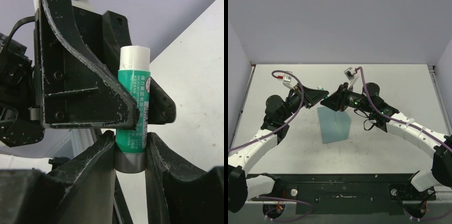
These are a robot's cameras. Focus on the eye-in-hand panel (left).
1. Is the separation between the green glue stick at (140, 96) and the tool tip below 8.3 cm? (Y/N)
Y
